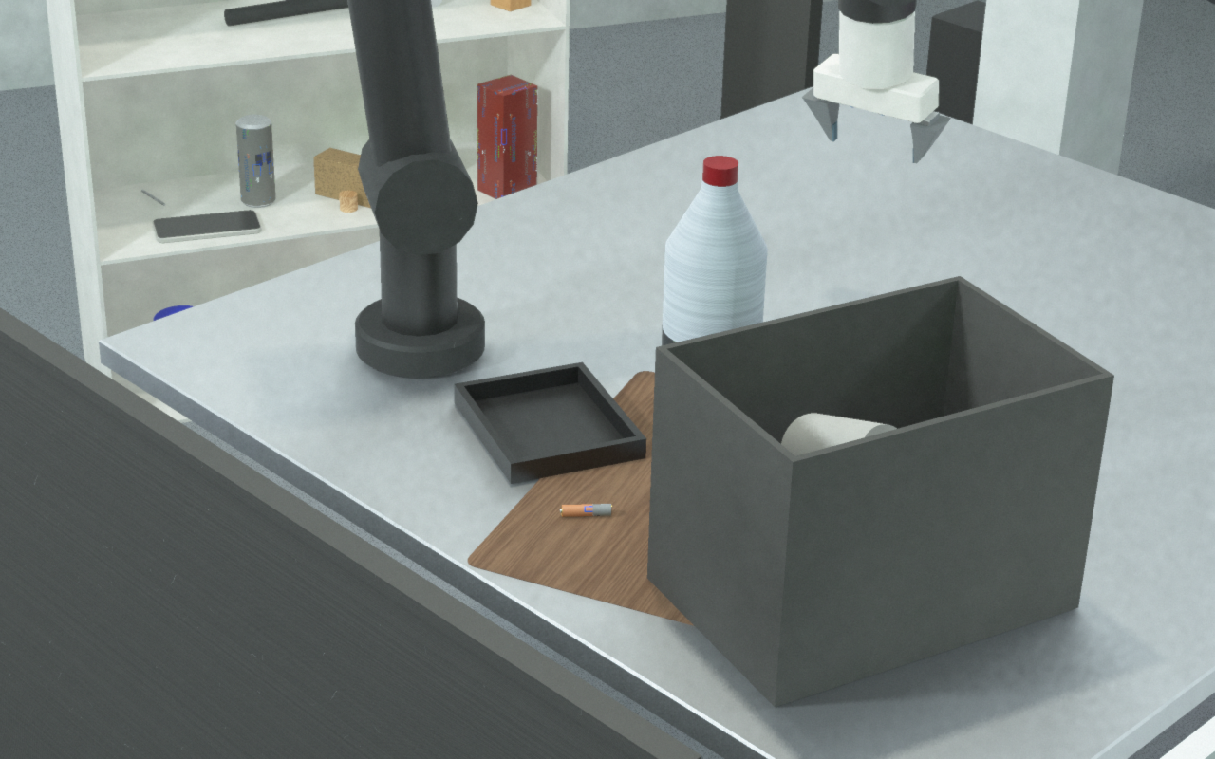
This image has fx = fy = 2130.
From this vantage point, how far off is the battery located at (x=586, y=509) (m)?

1.88 m

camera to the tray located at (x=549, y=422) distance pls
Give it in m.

2.03 m

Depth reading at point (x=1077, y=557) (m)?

1.75 m

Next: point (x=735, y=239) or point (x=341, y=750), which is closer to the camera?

point (x=341, y=750)

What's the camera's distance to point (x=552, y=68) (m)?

3.26 m

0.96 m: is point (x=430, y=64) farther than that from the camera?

yes

